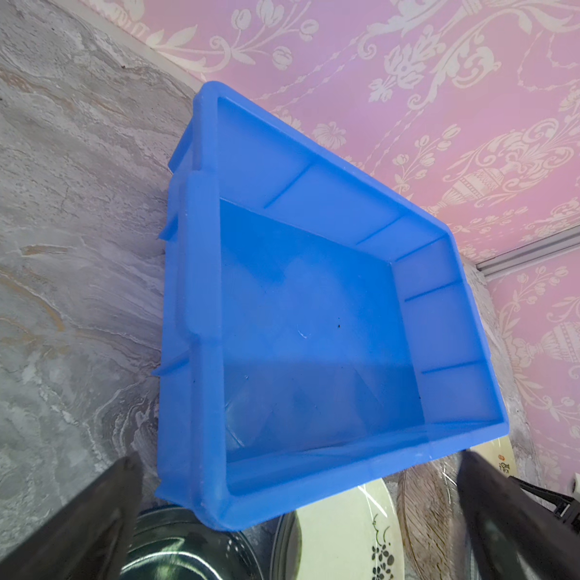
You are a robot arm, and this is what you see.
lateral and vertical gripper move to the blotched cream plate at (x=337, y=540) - 32 mm right / 219 mm down.
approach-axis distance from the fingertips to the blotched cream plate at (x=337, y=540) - 93 mm.
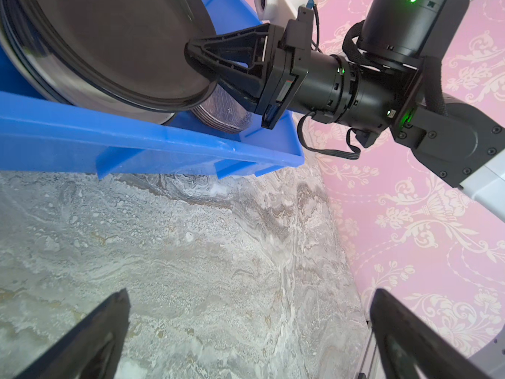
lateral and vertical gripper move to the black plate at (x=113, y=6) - 104 mm left / 101 mm up.
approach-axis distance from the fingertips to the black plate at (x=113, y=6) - 157 mm.
